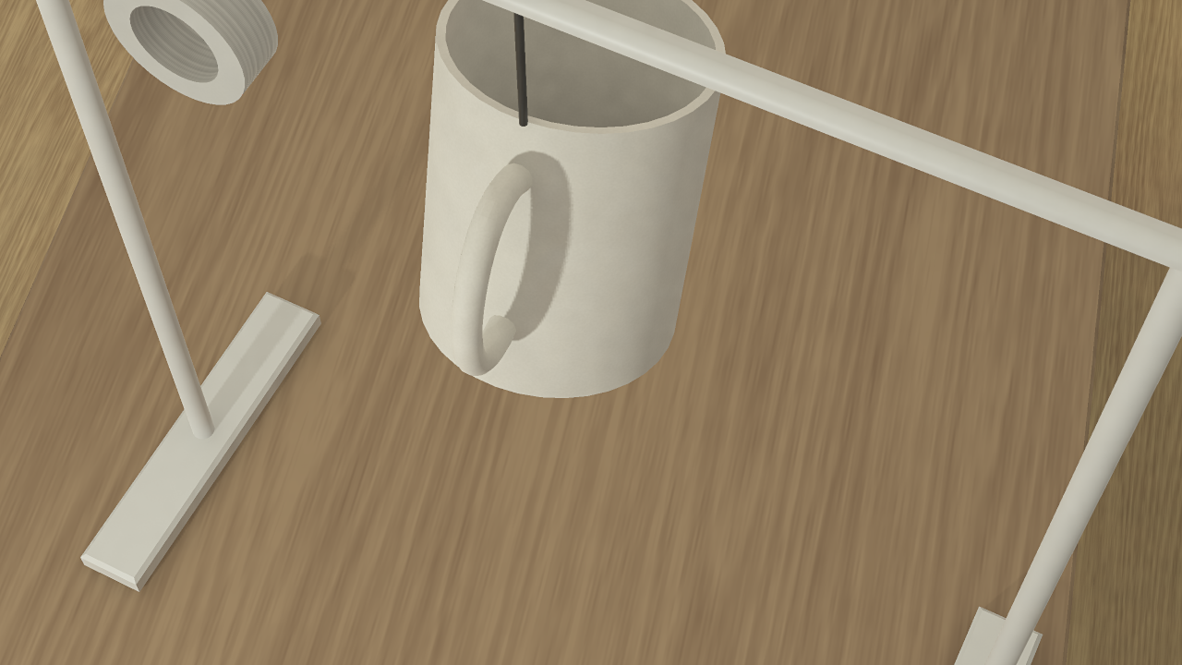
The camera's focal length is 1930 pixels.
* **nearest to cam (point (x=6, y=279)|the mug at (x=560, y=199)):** the mug at (x=560, y=199)
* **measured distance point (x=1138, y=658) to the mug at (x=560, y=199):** 1.352 meters
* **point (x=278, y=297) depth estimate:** 0.943 meters
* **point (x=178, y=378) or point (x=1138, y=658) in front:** point (x=178, y=378)
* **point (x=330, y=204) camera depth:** 0.986 meters
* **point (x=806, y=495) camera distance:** 0.900 meters
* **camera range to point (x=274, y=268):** 0.966 meters
